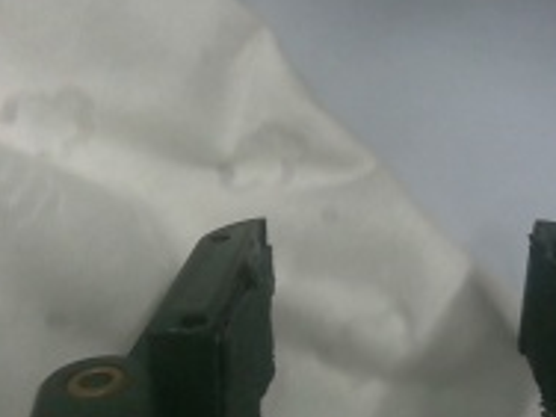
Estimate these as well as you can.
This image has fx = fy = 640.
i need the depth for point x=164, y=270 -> 10.7cm
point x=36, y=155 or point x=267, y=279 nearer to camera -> point x=267, y=279
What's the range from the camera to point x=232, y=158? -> 11.5cm
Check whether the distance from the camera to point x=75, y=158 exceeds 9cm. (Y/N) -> Y
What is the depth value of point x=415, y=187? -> 12.4cm
